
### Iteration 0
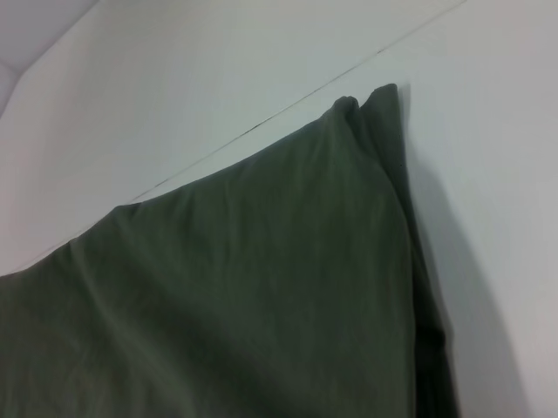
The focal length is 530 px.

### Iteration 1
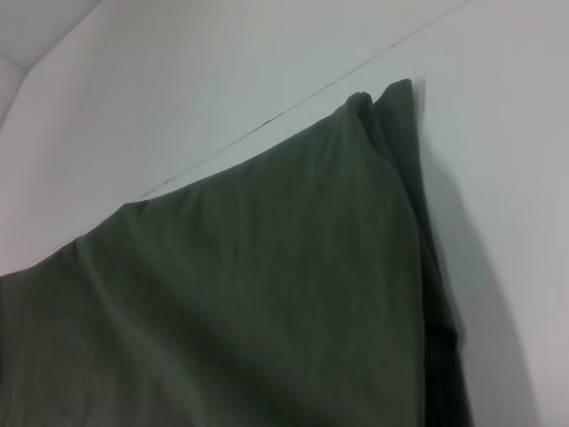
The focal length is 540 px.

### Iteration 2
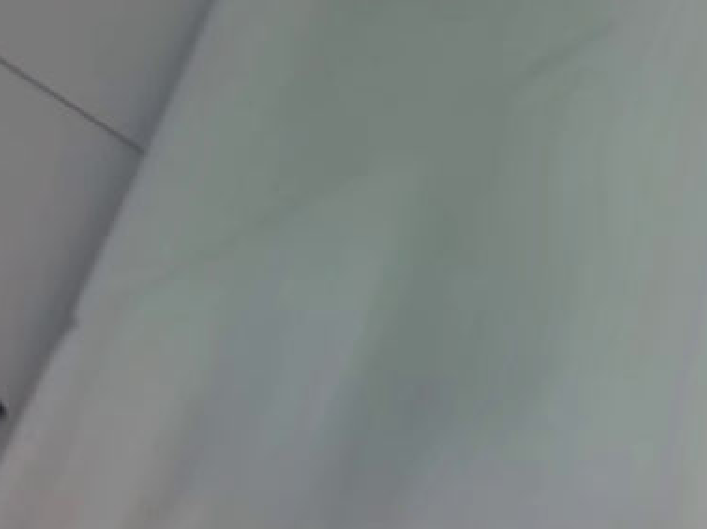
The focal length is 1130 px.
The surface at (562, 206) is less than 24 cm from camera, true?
No
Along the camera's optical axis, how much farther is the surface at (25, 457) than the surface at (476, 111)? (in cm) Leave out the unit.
30.0
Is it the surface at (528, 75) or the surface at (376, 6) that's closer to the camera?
surface at (528, 75)
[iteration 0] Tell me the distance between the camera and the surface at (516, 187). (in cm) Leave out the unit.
24.5
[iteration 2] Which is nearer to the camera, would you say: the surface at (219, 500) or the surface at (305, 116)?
surface at (219, 500)
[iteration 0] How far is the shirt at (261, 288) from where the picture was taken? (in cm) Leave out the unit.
31.0
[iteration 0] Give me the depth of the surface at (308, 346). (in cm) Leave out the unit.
27.1
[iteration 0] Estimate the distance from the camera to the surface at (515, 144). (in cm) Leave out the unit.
25.7
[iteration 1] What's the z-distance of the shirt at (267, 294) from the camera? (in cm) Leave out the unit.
30.9
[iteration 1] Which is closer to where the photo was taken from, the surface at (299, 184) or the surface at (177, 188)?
surface at (299, 184)
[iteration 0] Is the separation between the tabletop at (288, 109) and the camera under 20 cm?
No
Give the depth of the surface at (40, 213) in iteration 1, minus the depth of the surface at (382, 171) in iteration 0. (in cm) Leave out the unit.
36.7
